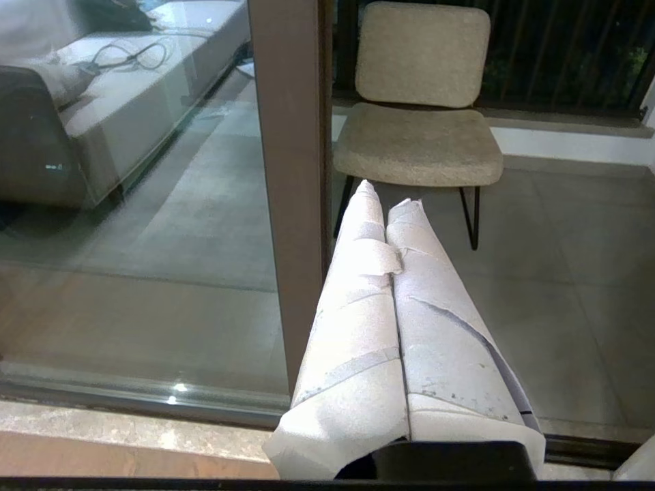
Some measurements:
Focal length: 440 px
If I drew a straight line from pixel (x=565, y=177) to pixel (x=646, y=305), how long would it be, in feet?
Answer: Roughly 2.4 ft.
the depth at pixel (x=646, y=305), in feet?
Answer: About 4.8 ft from the camera.
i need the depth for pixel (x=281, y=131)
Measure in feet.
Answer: Roughly 2.0 ft from the viewpoint.
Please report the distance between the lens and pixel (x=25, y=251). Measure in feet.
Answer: 2.8 ft or so.
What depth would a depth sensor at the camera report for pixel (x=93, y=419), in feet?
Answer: It's roughly 3.8 ft from the lens.
